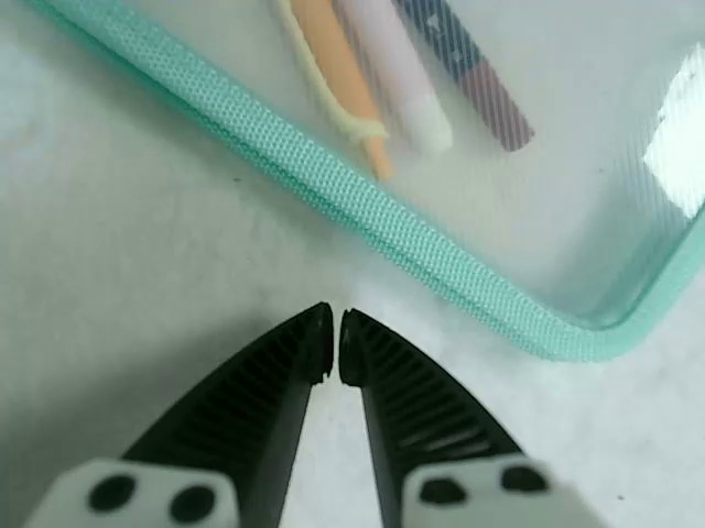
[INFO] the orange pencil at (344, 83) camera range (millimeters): 149
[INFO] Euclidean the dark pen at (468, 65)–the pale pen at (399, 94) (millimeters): 26
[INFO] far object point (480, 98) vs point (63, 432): point (480, 98)
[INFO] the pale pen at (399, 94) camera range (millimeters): 151
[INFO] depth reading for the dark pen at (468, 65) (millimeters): 157
